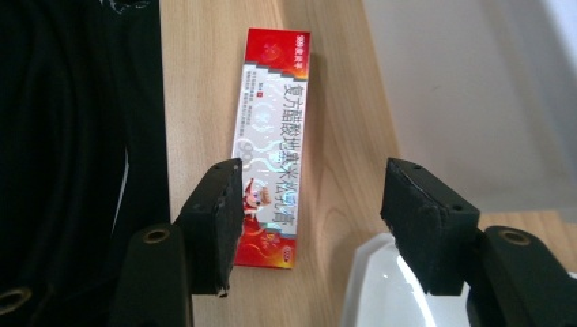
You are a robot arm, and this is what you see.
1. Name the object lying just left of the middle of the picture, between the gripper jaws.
A slim red and white medicine box
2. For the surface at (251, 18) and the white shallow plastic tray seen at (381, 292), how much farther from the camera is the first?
Approximately 46 mm.
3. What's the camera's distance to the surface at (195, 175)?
Approximately 189 mm.
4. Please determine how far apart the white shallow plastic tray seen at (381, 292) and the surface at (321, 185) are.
Approximately 70 mm.
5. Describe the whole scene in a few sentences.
A slim red and white box with Chinese text lies on a light wood-grain surface, between the two black jaws of a gripper. White containers are partly visible on the right side, at the top and bottom. Dark black material fills the left edge of the picture.
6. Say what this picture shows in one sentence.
A gripper's view looks down at a narrow printed carton on a wooden surface, with white containers to the right and black material to the left.
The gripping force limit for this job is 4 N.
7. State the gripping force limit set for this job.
The gripping force limit is 4 N.
